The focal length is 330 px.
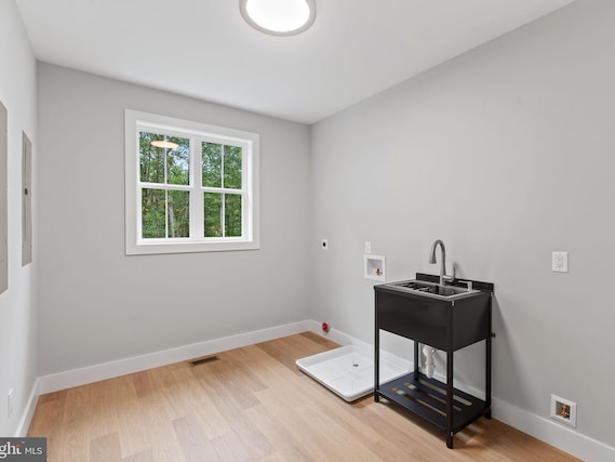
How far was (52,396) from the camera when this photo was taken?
2.54 m

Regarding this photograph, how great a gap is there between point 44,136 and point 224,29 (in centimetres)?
165

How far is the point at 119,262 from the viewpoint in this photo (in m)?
2.90

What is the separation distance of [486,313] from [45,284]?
10.6 feet

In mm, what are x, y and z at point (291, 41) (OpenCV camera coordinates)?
(-107, -1268, 2217)

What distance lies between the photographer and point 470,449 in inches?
73.4

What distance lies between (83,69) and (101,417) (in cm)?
259

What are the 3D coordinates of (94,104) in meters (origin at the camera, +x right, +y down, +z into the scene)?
(-1.75, -1.04, 2.77)

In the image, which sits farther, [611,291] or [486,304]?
[486,304]

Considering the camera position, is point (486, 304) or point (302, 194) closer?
point (486, 304)

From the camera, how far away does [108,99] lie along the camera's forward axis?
2822 millimetres

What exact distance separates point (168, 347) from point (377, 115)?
115 inches

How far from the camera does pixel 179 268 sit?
318 centimetres

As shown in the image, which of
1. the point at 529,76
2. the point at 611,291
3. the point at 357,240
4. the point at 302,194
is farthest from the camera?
the point at 302,194

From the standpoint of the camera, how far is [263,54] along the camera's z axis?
2390 mm

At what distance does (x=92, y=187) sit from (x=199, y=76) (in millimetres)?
1272

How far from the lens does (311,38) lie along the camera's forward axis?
218cm

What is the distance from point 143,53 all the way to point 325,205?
217cm

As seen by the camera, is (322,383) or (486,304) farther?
(322,383)

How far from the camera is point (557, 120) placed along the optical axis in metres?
1.88

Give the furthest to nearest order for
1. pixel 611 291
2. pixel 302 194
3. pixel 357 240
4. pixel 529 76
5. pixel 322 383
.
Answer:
pixel 302 194
pixel 357 240
pixel 322 383
pixel 529 76
pixel 611 291

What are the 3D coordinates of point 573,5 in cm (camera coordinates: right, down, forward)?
(149, -126, 180)

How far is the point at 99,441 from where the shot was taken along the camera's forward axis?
2.01 m
